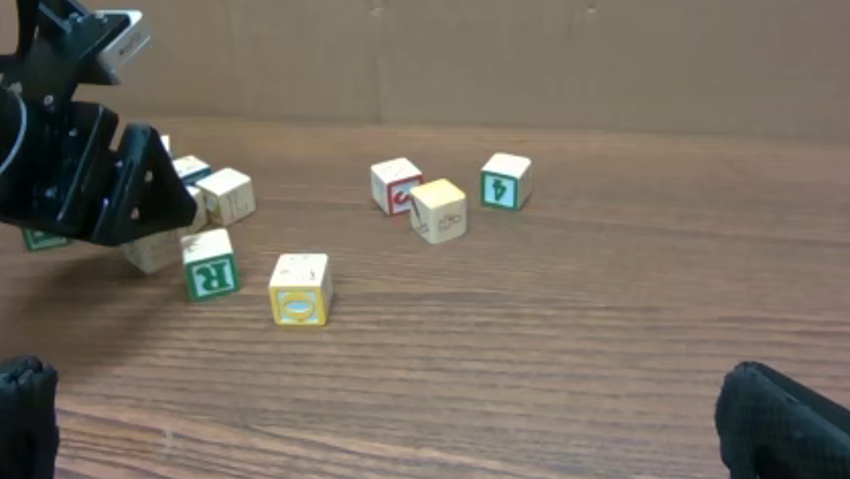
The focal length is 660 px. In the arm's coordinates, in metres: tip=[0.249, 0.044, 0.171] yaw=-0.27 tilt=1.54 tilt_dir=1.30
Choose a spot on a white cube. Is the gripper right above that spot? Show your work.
White cube: at (228, 187)
Spot straight below the gripper: below the image
Error right in the image ≈ -0.138 m
Error up in the image ≈ 0.349 m
Image right, in the arm's axes = (cos(yaw), sin(yaw)) = (cos(-0.27), sin(-0.27)) = (0.964, -0.267)
Image up, in the arm's axes = (-sin(yaw), cos(yaw)) = (0.267, 0.964)
Move = error right × image right + error up × image up = -0.138 × (0.964, -0.267) + 0.349 × (0.267, 0.964) = (-0.040, 0.373) m
New position = tip + move = (0.249, 0.044) + (-0.040, 0.373) = (0.209, 0.417) m
Distance to move = √((-0.040)² + 0.373²) = 0.375 m
Lined up (within 0.02 m)? 0.375 ≥ 0.02, so no
